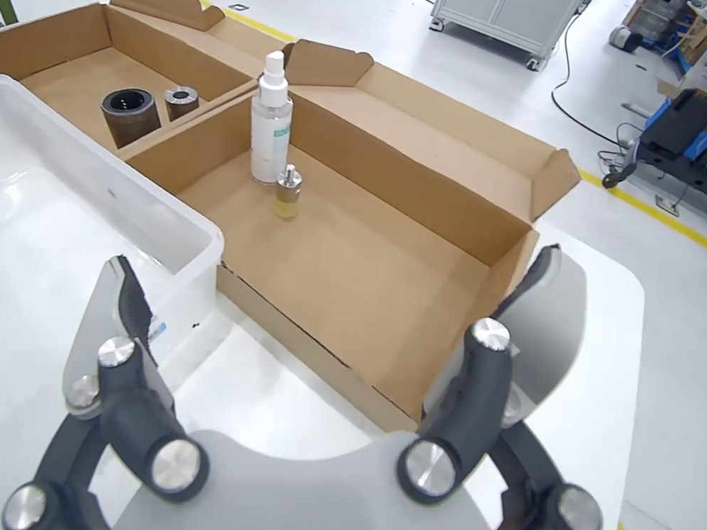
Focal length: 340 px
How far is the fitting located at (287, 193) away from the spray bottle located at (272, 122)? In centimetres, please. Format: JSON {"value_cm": 6.9}
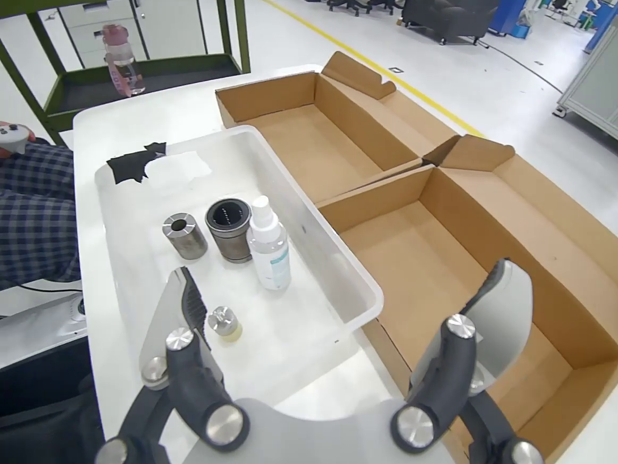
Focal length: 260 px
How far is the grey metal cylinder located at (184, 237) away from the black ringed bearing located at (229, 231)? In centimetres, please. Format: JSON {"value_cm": 6.3}
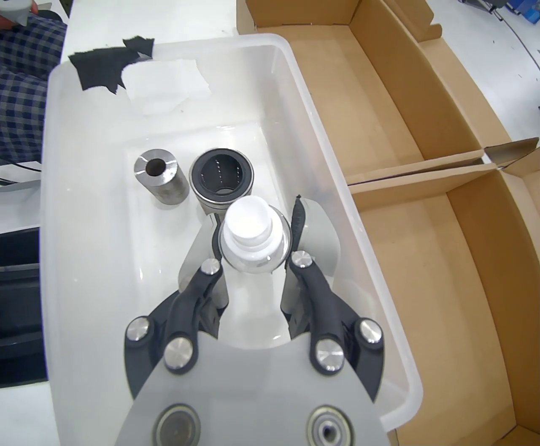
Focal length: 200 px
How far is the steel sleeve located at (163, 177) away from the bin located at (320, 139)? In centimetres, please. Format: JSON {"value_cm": 13.5}
